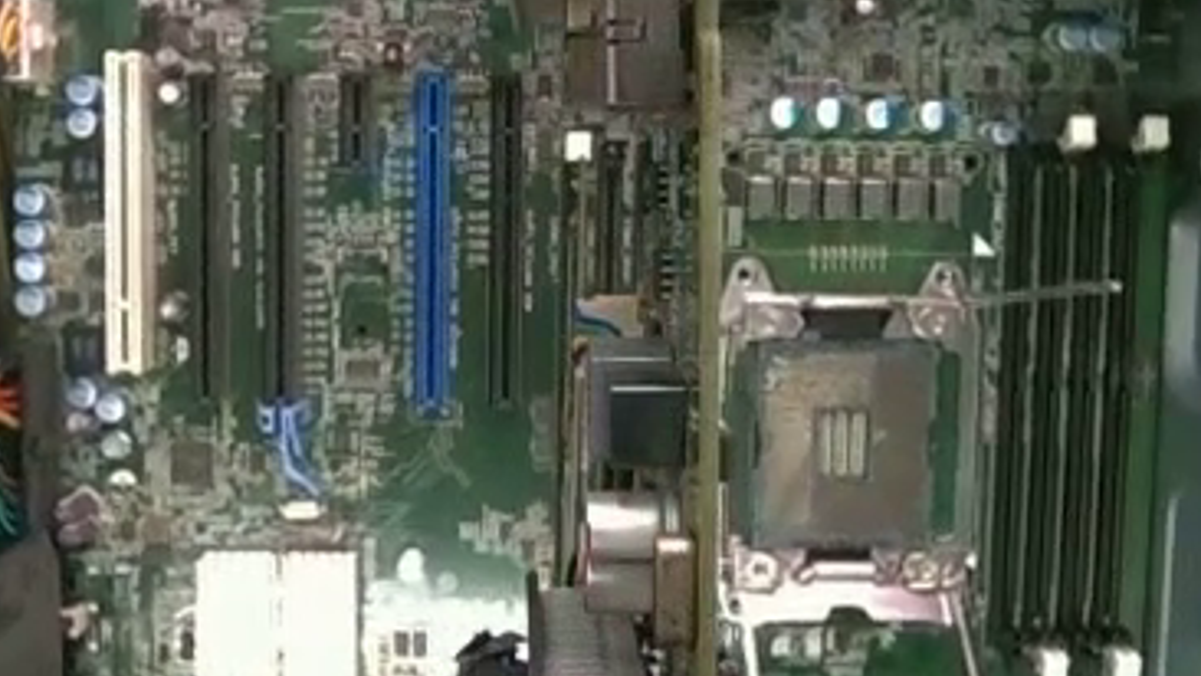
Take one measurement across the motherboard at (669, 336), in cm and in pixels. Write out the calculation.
Real span ≈ 30.7 cm
Edges: (59, 346), (1155, 329)
Apparent span = sqrt((1155 - 59)^2 + (346 - 329)^2) = 1096 px
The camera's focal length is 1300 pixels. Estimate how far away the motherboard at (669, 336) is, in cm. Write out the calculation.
Distance from the camera = focal length * real span / apparent span = 1300 * 30.7 / 1096 = 36.4 cm
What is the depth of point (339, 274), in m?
0.358
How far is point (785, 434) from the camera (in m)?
0.363
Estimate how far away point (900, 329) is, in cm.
36.2
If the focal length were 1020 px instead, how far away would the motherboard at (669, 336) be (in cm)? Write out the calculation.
Distance from the camera = focal length * real span / apparent span = 1020 * 30.7 / 1096 = 28.6 cm
